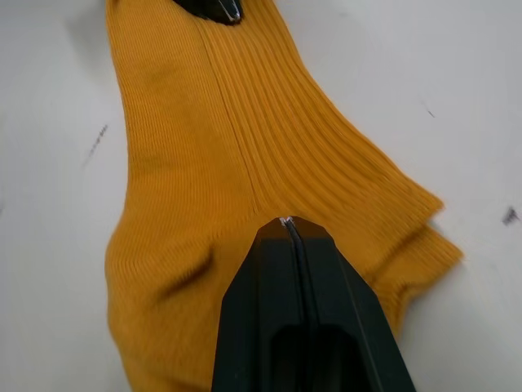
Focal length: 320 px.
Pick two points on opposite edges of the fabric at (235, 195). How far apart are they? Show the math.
True size ~ 10.1 cm
Endpoints: (126, 195), (432, 195)
Apparent size = 432 - 126 = 306 px
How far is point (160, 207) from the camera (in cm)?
10.4
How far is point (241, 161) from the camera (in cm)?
11.5
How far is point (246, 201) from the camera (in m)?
0.109
